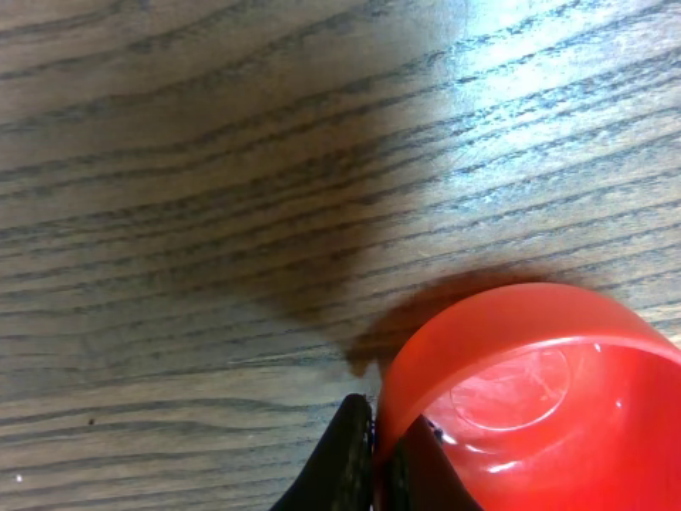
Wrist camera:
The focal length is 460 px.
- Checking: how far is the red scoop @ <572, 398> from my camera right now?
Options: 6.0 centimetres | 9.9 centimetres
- 9.9 centimetres
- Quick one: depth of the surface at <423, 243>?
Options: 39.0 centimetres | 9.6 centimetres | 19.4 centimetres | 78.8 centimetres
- 9.6 centimetres
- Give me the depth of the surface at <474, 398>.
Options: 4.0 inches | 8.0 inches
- 4.0 inches
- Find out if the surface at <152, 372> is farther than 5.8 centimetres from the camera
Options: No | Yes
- Yes
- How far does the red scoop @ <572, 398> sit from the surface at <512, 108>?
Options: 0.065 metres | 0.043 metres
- 0.065 metres
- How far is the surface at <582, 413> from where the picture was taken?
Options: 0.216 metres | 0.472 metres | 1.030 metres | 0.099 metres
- 0.099 metres
